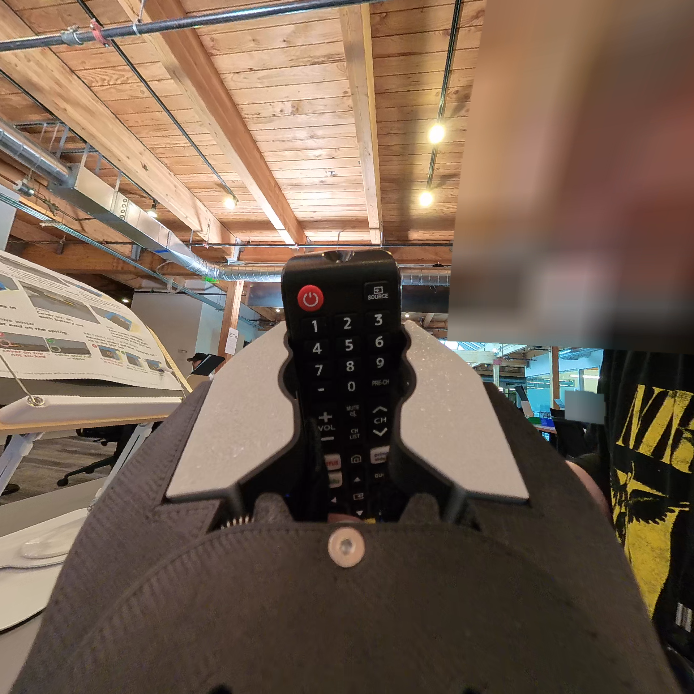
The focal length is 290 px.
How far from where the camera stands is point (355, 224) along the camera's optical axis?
4.32 m

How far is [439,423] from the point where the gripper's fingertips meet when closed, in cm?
7.7

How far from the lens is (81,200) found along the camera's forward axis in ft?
9.43

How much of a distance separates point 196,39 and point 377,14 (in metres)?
1.29

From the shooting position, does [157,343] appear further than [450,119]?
No

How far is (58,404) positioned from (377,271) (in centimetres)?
34.8

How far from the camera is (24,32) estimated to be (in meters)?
2.10

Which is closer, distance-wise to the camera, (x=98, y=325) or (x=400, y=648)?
(x=400, y=648)

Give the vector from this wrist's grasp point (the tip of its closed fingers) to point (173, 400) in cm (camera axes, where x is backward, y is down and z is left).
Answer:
(-28.2, 8.9, 25.4)

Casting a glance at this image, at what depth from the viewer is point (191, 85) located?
2.09 metres

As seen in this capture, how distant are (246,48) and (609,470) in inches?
124.47

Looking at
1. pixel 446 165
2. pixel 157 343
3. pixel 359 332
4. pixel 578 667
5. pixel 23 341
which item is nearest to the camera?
pixel 578 667

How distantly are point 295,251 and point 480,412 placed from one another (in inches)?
195.72

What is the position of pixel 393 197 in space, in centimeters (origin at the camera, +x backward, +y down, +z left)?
(-363.6, -186.6, -57.6)

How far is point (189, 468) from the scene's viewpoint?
0.07 m

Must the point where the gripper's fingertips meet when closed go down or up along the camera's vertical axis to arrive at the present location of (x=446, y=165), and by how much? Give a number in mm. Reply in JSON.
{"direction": "up", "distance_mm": 1910}

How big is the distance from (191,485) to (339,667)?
4.2 centimetres

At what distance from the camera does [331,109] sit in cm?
257.6

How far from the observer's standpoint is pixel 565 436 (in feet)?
7.46

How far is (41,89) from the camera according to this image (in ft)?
7.31

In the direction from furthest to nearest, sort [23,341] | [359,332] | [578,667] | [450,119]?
[450,119], [23,341], [359,332], [578,667]

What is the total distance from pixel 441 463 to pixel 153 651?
5.6cm

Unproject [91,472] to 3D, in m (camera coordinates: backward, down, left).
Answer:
(-2.867, 1.237, 2.514)

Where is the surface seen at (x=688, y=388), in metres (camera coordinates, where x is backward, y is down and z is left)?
(-0.236, 0.034, -0.276)

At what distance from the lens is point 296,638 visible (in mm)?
40

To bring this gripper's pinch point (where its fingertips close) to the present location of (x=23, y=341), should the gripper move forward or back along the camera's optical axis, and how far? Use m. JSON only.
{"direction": "forward", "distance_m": 0.175}

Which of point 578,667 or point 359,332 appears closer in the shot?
point 578,667
